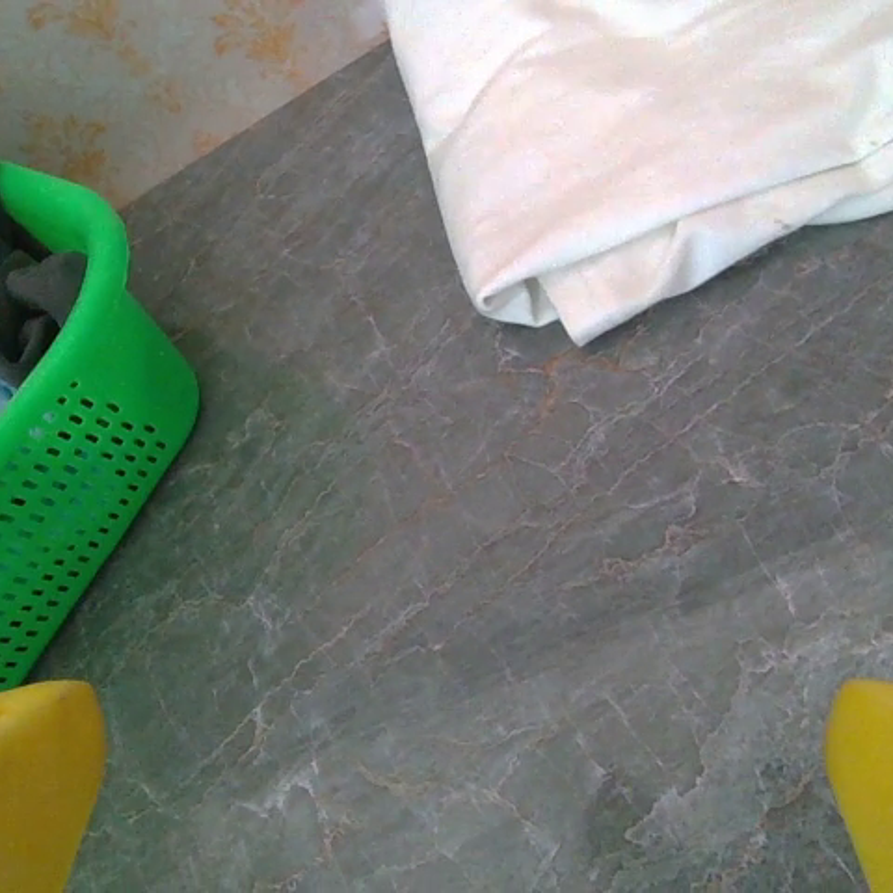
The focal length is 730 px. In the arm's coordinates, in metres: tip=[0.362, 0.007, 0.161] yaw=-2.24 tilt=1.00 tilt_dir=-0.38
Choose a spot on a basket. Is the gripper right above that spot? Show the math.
Basket: at (38, 503)
Going straight down, the gripper lands at: (664, 771)
Gap right in the picture ≈ -0.215 m
Gap up in the picture ≈ 0.096 m
Picture right, in the arm's axes = (cos(yaw), sin(yaw)) = (cos(-2.24), sin(-2.24)) = (-0.620, -0.784)
Picture up, in the arm's axes = (-sin(yaw), cos(yaw)) = (0.784, -0.620)
Move = gap right * picture right + gap up * picture up = -0.215 * (-0.620, -0.784) + 0.096 * (0.784, -0.620) = (0.209, 0.109) m
New position = tip + move = (0.362, 0.007) + (0.209, 0.109) = (0.571, 0.116) m
Length of the move = sqrt(0.209^2 + 0.109^2) = 0.236 m
Lined up (within 0.02 m)? 0.236 >= 0.02, so no
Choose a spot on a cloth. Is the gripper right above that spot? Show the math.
Cloth: at (622, 147)
Going straight down, the gripper lands at: (664, 771)
Gap right in the picture ≈ 0.018 m (measured parallel to the ground, though from here the point appears left of the landing spot)
Gap up in the picture ≈ 0.216 m
Picture right, in the arm's axes = (cos(yaw), sin(yaw)) = (cos(-2.24), sin(-2.24)) = (-0.620, -0.784)
Picture up, in the arm's axes = (-sin(yaw), cos(yaw)) = (0.784, -0.620)
Move = gap right * picture right + gap up * picture up = 0.018 * (-0.620, -0.784) + 0.216 * (0.784, -0.620) = (0.158, -0.148) m
New position = tip + move = (0.362, 0.007) + (0.158, -0.148) = (0.520, -0.141) m
Length of the move = sqrt(0.158^2 + (-0.148)^2) = 0.216 m
Lined up (within 0.02 m)? 0.216 >= 0.02, so no
